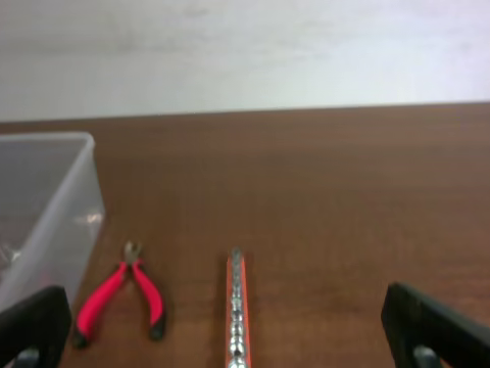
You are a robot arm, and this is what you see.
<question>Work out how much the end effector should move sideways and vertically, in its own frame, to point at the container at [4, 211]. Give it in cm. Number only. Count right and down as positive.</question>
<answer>-27, 13</answer>
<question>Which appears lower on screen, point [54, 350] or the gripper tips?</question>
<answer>Point [54, 350]</answer>
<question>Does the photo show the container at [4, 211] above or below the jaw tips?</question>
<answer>Above</answer>
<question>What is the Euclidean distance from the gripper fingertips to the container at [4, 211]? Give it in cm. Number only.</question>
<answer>40</answer>
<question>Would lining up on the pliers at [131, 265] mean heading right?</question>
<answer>No</answer>
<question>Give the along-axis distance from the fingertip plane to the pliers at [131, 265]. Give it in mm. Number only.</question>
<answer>179</answer>
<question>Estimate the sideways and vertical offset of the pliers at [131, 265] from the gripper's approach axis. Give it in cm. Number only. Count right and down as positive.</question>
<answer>-9, 14</answer>
